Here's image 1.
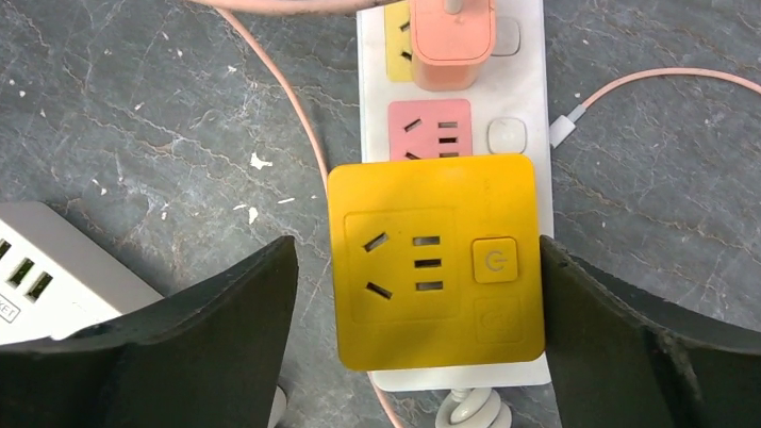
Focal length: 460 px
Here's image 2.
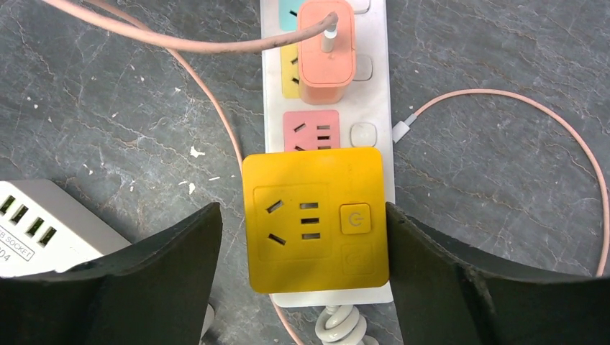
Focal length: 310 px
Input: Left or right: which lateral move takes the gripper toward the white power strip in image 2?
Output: left
